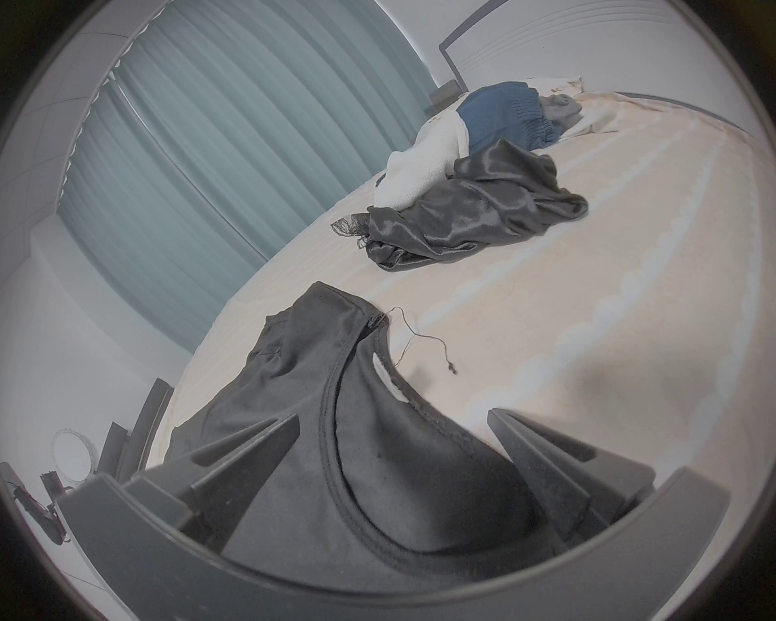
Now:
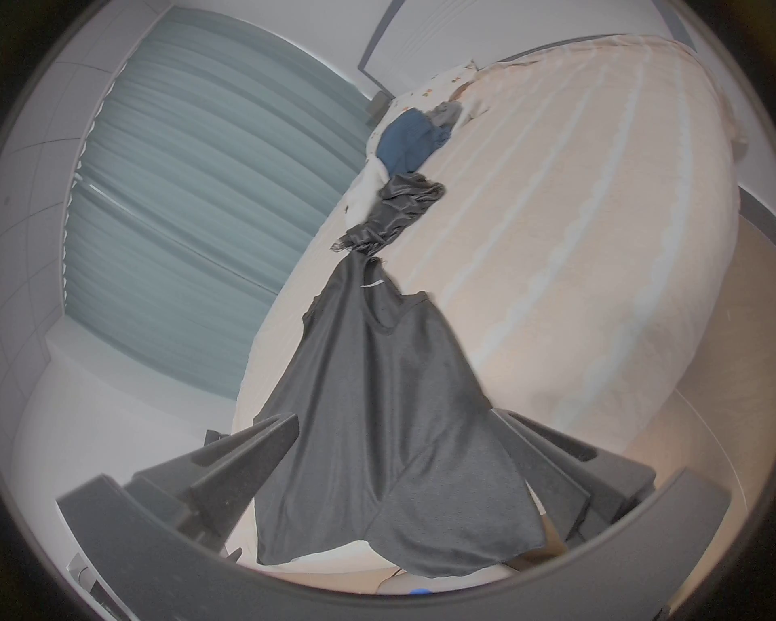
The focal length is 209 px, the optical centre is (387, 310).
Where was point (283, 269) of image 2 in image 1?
[282, 237]
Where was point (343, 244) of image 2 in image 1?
[355, 227]
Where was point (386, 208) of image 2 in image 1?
[465, 197]
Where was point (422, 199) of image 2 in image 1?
[544, 207]
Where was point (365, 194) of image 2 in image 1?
[424, 159]
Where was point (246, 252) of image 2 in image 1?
[249, 205]
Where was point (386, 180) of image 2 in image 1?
[465, 152]
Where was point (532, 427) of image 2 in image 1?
on the gripper
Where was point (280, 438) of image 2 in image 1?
on the gripper
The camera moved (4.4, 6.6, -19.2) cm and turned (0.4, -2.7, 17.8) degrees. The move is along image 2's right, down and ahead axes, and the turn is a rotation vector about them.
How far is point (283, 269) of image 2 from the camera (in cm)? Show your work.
Match in image 1: (282, 237)
Lens distortion: too large to triangulate
Depth ≈ 161.7 cm
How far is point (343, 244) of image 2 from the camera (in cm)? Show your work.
Match in image 1: (355, 227)
Lens distortion: small
Corrected for the turn = (355, 227) rotated by (-0.4, 2.7, -17.8) degrees = (342, 241)
Disparity in y = 241 - 244 = -3 px, too small to triangulate
Depth ≈ 44.1 cm
